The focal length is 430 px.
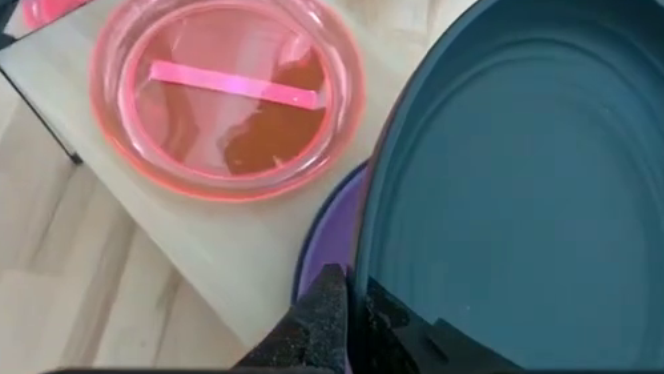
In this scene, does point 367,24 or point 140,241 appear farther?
point 367,24

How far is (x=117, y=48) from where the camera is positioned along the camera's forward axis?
0.246m

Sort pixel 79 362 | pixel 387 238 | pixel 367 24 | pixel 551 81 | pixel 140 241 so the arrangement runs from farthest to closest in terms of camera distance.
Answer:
pixel 367 24 > pixel 140 241 > pixel 79 362 > pixel 551 81 > pixel 387 238

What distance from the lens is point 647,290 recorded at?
168 mm

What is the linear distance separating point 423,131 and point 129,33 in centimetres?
20.3

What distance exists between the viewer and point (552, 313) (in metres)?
0.149

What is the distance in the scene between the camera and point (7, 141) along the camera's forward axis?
0.358m

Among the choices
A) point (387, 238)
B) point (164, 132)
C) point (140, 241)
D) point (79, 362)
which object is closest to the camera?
point (387, 238)

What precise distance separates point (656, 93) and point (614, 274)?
7.0 cm

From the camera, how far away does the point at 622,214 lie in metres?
0.167

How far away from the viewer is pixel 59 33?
9.70 inches

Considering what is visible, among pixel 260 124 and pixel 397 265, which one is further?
pixel 260 124

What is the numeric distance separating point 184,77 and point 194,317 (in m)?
0.193

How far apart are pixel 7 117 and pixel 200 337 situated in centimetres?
26.2

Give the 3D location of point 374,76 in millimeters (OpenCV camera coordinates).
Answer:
(26, -70, 279)

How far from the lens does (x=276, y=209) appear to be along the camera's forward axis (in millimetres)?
233

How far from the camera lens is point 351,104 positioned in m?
0.261

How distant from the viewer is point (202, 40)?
26.2 centimetres

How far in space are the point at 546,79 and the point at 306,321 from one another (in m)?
0.127

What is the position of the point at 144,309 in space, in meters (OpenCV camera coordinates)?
(-0.151, 0.098, 0.332)

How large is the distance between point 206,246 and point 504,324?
144mm

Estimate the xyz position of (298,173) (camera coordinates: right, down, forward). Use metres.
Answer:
(-0.019, -0.007, 0.238)

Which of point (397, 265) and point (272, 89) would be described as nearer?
point (397, 265)
